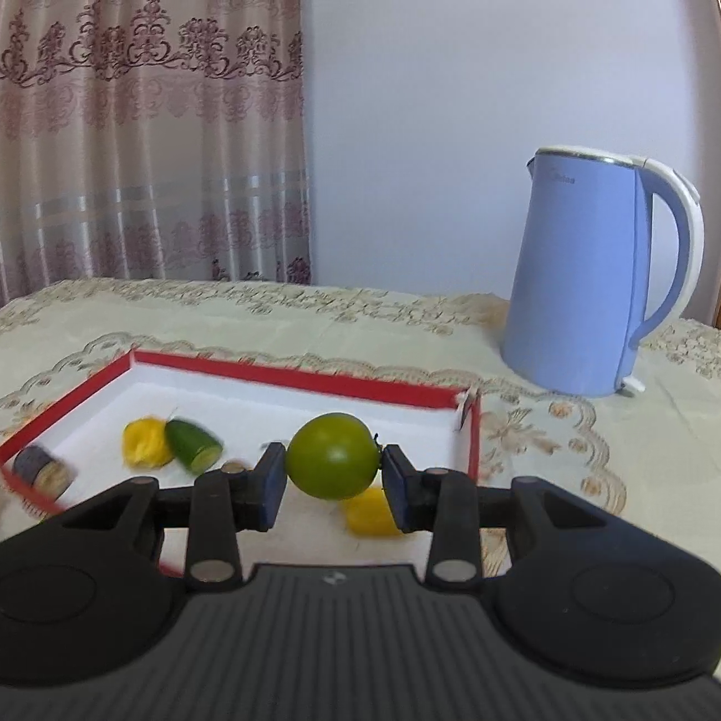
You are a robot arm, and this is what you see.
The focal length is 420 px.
- Would sliding the round green fruit near (332,459) a little leftward in the image bring it nearer to the blue kettle near (578,324)?
- no
- With the origin at the blue kettle near (578,324) and x increasing to the left in the image, is the round green fruit near (332,459)'s x coordinate negative or positive?
- positive
- Towing the round green fruit near (332,459) and the blue kettle near (578,324) away from the lens together, is the round green fruit near (332,459) the trailing one?
- yes
- Starting a slow upward pan at the bottom of the picture, which would a viewer see before the other: the blue kettle near (578,324) or the round green fruit near (332,459)?
- the round green fruit
- In pixel coordinates with the origin at the top-left and y increasing downward, which has the smaller y value: the blue kettle near (578,324) or the round green fruit near (332,459)?
- the blue kettle
